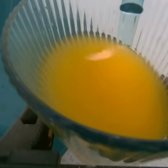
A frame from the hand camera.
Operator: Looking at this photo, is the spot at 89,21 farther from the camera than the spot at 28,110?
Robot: yes
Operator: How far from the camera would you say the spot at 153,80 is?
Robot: Around 13.4 centimeters.
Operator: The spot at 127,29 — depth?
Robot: 14.1 centimeters from the camera.
